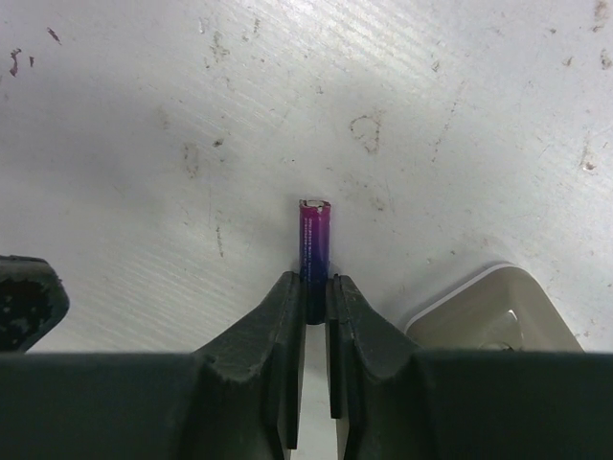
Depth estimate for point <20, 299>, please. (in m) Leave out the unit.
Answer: 0.069
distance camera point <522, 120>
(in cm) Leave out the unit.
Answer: 12.9
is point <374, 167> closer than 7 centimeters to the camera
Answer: no
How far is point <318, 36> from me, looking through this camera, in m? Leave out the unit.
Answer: 0.126
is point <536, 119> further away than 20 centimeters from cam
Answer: no
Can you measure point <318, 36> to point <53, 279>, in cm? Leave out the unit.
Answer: 9.8
